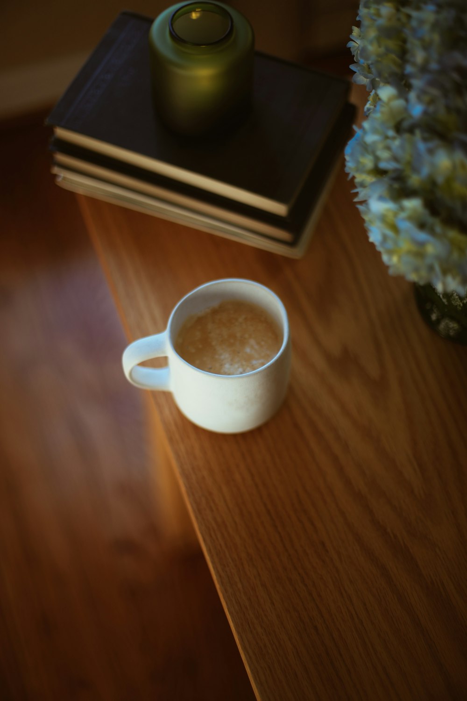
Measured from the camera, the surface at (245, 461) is 27 inches away.
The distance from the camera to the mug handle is 25 inches.
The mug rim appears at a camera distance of 25 inches.
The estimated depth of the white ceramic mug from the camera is 24 inches.
